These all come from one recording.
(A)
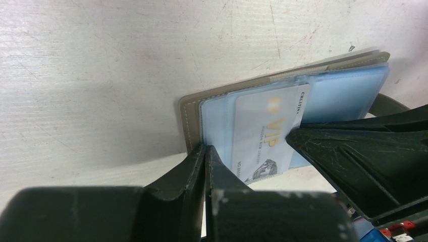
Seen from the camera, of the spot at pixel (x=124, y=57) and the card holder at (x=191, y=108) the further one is the card holder at (x=191, y=108).
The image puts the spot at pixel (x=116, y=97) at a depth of 11 cm.
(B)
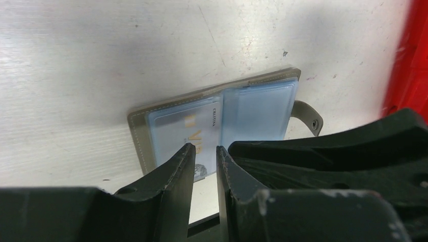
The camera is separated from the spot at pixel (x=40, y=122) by 13 cm.
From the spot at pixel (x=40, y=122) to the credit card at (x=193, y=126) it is 10 cm.
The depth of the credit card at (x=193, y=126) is 18 cm.
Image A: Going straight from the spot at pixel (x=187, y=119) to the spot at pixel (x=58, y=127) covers 7 cm.
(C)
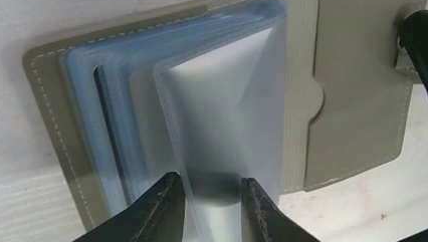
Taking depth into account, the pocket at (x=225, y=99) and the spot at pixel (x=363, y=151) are 10 cm apart.
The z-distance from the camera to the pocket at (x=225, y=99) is 14 cm.
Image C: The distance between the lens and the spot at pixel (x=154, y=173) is 16 cm.
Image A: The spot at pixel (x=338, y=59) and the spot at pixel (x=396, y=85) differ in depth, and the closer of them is the spot at pixel (x=338, y=59).
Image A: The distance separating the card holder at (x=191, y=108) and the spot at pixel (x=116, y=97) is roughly 4 cm.
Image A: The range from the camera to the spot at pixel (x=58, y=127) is 11 cm.
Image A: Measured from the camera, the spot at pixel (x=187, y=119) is 13 cm away.
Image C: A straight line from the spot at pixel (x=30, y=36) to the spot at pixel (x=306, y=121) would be 12 cm long.
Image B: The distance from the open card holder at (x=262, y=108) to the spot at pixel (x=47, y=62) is 16 cm.
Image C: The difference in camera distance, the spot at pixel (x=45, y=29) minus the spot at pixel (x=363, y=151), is -9 cm.
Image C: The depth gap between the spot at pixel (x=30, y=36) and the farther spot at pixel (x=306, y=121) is 6 cm.
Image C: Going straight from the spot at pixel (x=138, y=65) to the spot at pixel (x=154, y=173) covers 4 cm.
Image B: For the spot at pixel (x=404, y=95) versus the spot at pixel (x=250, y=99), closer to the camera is the spot at pixel (x=250, y=99).
